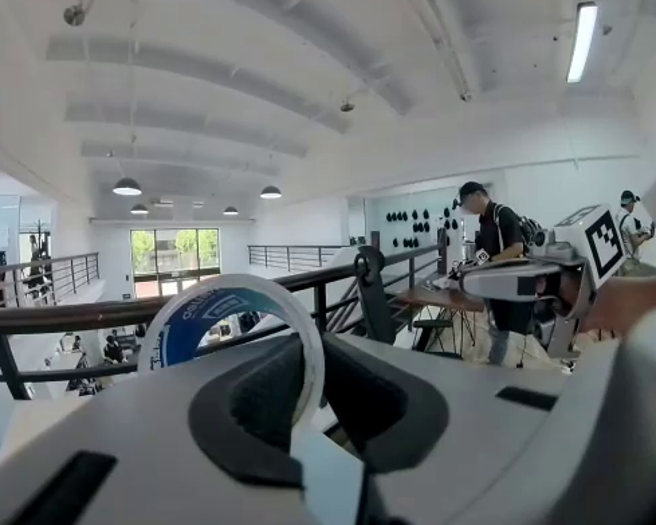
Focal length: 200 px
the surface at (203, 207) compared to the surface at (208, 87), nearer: surface at (208, 87)
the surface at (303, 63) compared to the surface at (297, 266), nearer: surface at (303, 63)
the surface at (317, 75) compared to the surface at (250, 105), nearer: surface at (317, 75)
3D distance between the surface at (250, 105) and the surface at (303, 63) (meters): 1.38
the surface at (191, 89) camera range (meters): 2.13
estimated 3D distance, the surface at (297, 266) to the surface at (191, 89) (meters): 4.72
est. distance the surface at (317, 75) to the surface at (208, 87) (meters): 1.80
